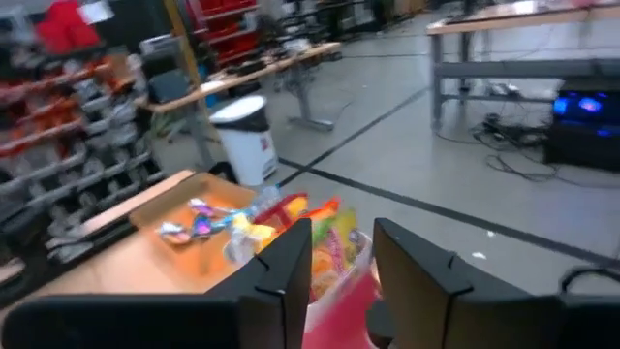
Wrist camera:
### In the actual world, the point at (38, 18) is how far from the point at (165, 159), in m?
1.71 metres.

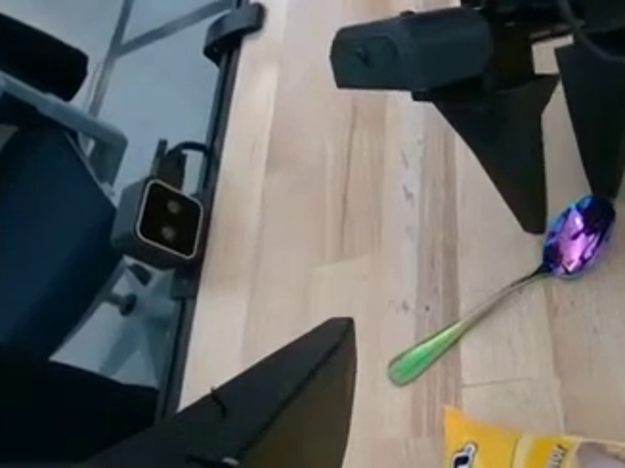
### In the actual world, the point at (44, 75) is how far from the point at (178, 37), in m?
1.03 metres.

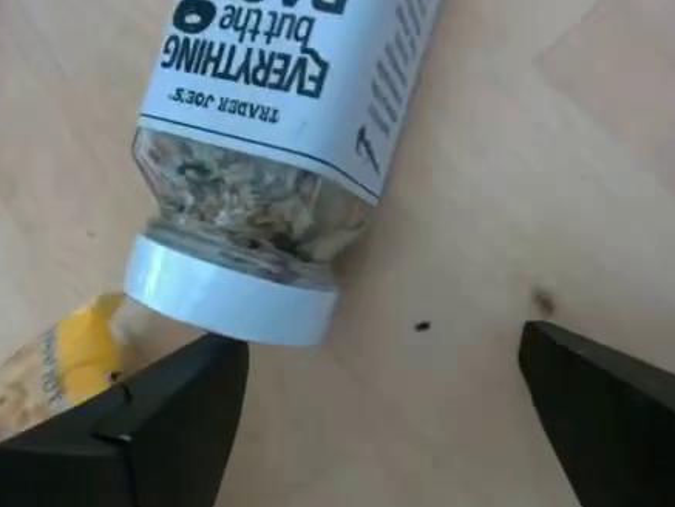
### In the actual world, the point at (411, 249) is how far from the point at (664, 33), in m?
0.07 metres.

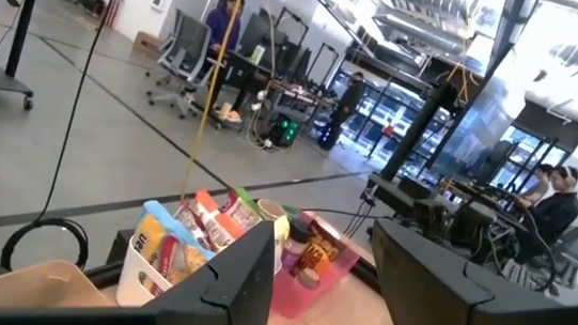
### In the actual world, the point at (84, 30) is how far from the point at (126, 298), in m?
5.82 metres.

